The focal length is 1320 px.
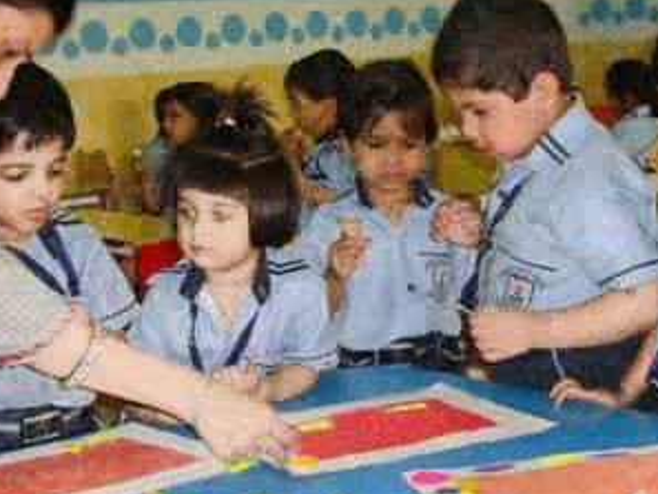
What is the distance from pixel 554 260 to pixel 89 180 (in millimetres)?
3202

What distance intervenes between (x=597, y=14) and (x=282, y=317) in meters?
4.42

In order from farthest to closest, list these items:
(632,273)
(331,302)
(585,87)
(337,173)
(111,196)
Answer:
(585,87) → (111,196) → (337,173) → (331,302) → (632,273)

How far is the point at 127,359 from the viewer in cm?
155

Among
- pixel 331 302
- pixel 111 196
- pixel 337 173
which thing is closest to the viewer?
pixel 331 302

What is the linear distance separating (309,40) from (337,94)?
1645 millimetres

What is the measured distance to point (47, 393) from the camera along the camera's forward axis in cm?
226

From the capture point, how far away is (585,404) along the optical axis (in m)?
1.91

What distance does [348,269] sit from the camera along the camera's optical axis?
259 cm

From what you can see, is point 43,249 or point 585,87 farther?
point 585,87

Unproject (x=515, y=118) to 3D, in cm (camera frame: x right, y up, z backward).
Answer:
(32, 22, -225)

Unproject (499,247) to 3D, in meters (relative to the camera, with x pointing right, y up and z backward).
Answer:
(0.30, 0.00, -2.31)

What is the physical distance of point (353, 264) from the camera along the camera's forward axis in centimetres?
260

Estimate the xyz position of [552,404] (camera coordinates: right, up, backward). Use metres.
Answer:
(0.33, -0.23, -1.92)

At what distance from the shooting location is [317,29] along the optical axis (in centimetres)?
572

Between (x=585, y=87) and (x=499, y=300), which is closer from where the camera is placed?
(x=499, y=300)

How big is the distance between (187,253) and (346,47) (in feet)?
11.9

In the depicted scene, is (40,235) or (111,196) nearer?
(40,235)

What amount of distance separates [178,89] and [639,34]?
241 centimetres

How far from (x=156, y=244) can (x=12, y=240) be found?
6.00 ft

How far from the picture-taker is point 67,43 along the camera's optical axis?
5.04m

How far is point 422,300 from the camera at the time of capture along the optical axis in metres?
2.82

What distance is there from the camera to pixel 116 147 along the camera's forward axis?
5.22 metres
